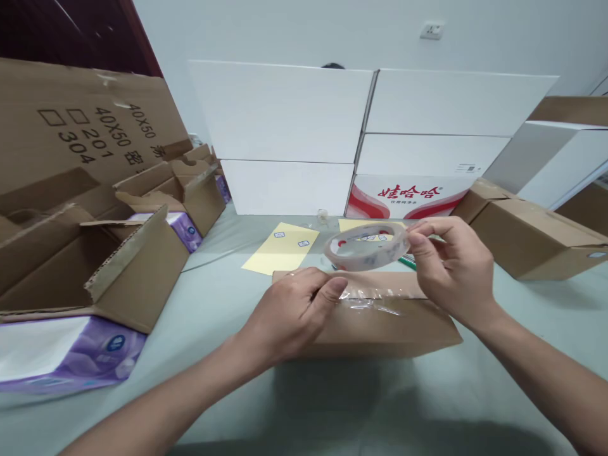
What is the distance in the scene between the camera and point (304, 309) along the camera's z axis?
0.556ft

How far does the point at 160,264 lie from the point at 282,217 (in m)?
0.368

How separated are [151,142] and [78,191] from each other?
250mm

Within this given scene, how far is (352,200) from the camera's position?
0.599 metres

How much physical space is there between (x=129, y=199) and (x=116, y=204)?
68mm

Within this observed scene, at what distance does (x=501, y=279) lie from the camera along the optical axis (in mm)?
429

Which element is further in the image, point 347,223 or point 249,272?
point 347,223

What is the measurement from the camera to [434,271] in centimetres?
16.6

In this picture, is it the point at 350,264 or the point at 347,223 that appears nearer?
the point at 350,264

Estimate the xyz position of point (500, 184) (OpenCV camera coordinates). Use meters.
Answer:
(0.593, -0.175, 0.577)

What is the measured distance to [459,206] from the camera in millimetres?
592

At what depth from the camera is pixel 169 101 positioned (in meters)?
0.610

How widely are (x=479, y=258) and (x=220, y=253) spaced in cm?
48.6

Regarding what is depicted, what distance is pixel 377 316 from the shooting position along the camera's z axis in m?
0.220

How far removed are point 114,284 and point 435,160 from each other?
2.264 ft

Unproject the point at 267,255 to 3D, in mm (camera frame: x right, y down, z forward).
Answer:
(-89, 88, 491)

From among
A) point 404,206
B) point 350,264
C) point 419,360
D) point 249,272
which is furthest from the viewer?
point 404,206

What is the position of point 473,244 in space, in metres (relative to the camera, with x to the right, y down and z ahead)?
(0.136, 0.018, 0.154)

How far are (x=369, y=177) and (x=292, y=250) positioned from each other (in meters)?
0.331

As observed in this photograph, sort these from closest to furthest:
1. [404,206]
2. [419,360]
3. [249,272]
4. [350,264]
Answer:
[350,264], [419,360], [249,272], [404,206]

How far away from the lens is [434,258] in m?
0.171

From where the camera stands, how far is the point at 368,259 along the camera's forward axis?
17.7 centimetres

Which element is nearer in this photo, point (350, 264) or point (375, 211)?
point (350, 264)
